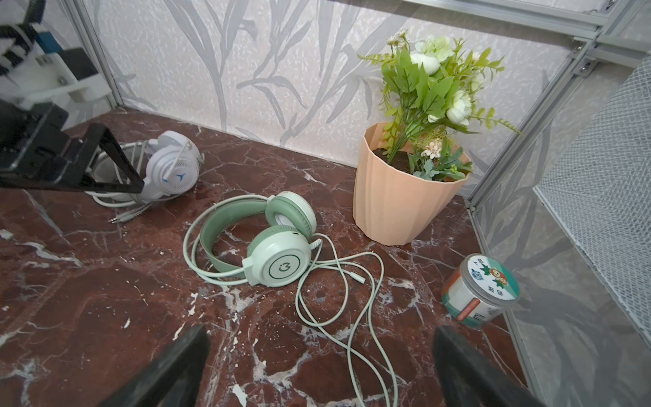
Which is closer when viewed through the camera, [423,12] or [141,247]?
[141,247]

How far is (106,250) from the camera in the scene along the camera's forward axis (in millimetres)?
402

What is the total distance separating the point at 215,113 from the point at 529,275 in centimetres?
90.3

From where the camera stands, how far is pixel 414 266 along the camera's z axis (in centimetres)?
46.6

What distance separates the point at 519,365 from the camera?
0.36m

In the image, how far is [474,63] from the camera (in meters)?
0.35

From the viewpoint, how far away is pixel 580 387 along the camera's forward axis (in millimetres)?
331

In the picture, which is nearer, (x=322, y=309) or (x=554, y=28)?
(x=322, y=309)

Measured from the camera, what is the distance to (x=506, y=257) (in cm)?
52.8

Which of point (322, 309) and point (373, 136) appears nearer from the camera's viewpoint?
point (322, 309)

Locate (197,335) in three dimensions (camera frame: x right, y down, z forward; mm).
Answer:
(-46, 47, 88)

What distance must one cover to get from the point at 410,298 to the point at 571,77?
520mm

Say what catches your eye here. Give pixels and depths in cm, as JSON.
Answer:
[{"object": "white headphones", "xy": [172, 169], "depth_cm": 44.0}]

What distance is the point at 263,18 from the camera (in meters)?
0.56

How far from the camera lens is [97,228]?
16.94 inches

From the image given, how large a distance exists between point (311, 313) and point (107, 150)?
32.8 centimetres

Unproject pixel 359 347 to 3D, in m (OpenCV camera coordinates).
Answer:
(0.065, 0.202, 0.347)

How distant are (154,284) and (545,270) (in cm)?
69.8
